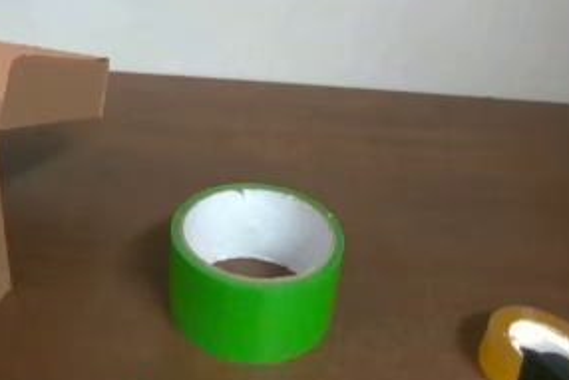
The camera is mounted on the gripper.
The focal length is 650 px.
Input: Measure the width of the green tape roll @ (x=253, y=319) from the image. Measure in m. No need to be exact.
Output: 0.08 m
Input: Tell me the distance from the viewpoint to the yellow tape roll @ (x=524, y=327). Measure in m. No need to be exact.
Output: 0.33 m
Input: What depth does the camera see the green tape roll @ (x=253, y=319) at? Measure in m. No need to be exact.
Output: 0.30 m
